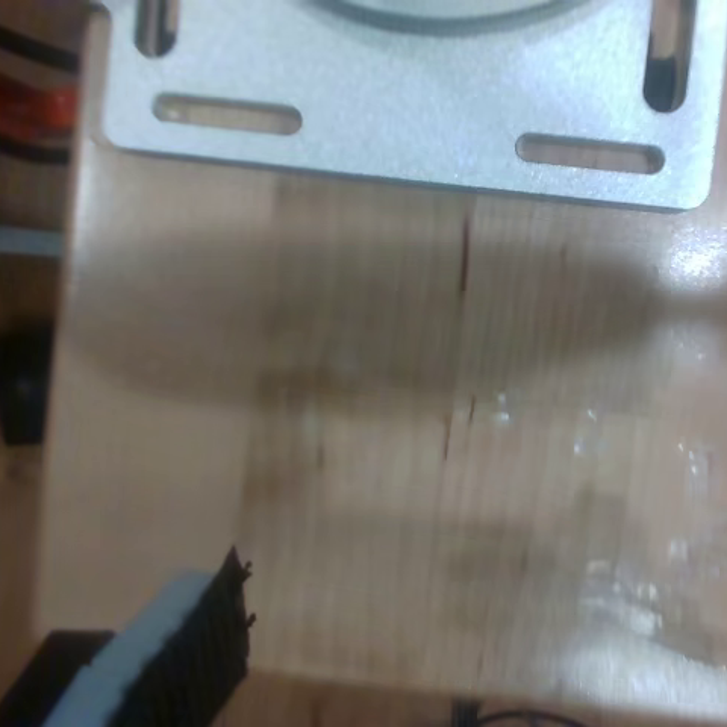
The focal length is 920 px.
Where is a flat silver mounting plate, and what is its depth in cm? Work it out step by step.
Pixel: (432, 129)
Edge pixels: (102, 106), (720, 106)
Size in the image = 720 - 102 = 618 px
Real size ≈ 13.4 cm
Distance from the camera = focal length * real size / size in the image = 920 * 13.4 / 618 = 19.9 cm
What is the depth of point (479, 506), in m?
0.215
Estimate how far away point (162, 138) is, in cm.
20.3
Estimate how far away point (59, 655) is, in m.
0.101
